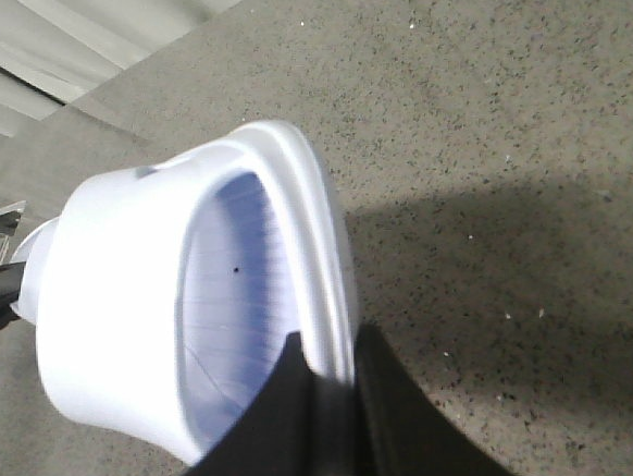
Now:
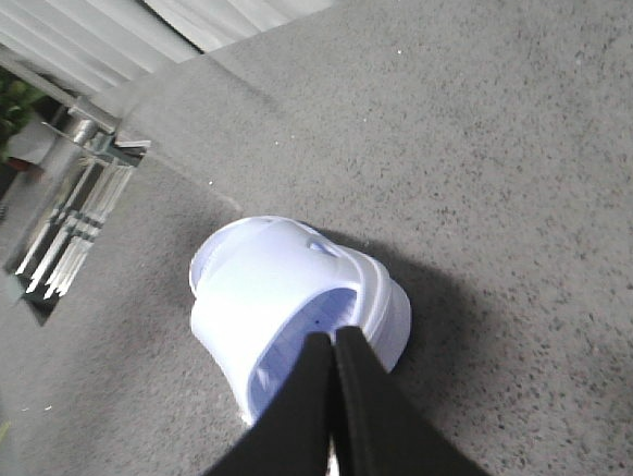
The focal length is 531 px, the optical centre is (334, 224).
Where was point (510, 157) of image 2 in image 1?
[375, 114]
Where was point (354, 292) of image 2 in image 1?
moved
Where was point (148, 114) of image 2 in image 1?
[16, 177]
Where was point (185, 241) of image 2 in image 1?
hidden
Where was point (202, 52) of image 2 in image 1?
[64, 104]
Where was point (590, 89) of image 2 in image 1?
[425, 44]
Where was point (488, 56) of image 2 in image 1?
[340, 39]
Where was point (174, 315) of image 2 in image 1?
hidden
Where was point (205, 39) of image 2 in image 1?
[66, 90]
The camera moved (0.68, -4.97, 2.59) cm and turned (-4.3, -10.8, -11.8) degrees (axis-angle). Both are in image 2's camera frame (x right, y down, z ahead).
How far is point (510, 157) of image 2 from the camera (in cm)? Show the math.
Same point in image 1: (375, 114)
Lens distortion: small
With the camera's turn undone = (375, 114) rotated by (4.3, 10.8, 11.8) degrees = (507, 89)
Disparity in y = 89 - 157 = -68 px
Pixels from centre = 89 - 224 = -135 px
Depth = (focal length · move down - pixels from centre · move ahead) / disparity = (531 · (-4.97) - (-135) · 2.59) / (-68) = (-2639.07 - (-349.65)) / (-68) = -2289.42 / (-68) = 33.7 cm
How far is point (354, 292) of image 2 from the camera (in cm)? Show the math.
Same point in image 1: it moved, so can't triangulate
Estimated depth ≈ 25.9 cm
